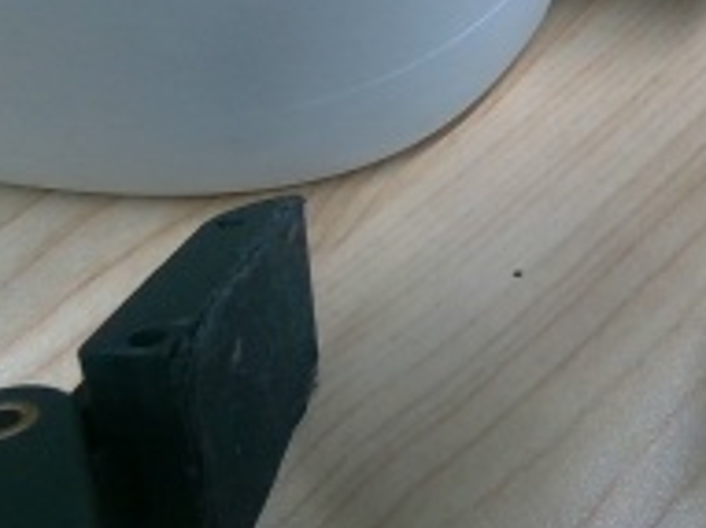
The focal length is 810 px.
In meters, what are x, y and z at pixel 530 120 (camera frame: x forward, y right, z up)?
(0.120, 0.027, 0.022)

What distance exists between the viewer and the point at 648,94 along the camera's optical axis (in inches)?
4.66

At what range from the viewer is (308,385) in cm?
10.4

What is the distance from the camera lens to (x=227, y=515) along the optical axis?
0.243 ft

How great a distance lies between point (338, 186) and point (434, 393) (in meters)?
0.035

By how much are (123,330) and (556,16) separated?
0.292ft

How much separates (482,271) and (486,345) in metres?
0.011

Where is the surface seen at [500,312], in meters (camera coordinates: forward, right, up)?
(0.106, 0.020, -0.006)

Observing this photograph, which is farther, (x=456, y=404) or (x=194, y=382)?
(x=456, y=404)

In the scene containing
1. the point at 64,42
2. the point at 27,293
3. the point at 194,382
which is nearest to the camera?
the point at 194,382

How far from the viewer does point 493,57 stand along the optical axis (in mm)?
109

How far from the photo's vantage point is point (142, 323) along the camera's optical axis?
7.2 centimetres

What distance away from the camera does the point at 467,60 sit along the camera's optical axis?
0.105 metres

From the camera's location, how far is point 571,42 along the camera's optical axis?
0.125 metres

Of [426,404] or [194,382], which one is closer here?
[194,382]

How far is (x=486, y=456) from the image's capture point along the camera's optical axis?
0.098 metres

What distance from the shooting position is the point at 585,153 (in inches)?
4.54

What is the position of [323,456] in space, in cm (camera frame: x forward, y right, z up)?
(10.2, -0.3, -2.4)

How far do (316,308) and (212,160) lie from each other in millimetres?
23

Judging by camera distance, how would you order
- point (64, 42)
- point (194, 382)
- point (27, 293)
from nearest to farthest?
point (194, 382) → point (64, 42) → point (27, 293)

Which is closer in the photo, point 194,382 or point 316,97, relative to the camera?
point 194,382

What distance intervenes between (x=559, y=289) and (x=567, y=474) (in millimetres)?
25
